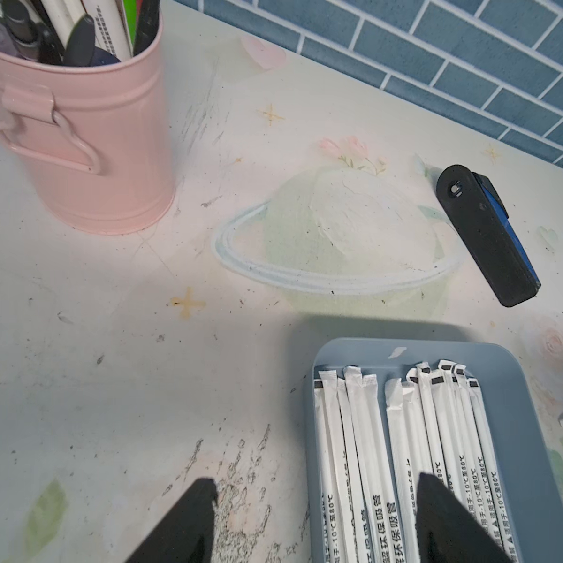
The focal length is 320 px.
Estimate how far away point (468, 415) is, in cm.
26.6
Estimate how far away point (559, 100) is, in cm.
46.2
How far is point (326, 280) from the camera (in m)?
0.279
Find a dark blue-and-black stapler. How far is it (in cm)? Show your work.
Pixel: (487, 238)
Edge pixels: (449, 166), (528, 299)
Span in the image = sqrt((528 - 449)**2 + (299 - 166)**2) = 155 px
True span ~ 16.0 cm
Depth = focal length * true span / span in the image = 320 * 16.0 / 155 = 33.0 cm
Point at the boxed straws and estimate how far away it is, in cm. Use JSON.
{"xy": [372, 439], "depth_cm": 22.7}
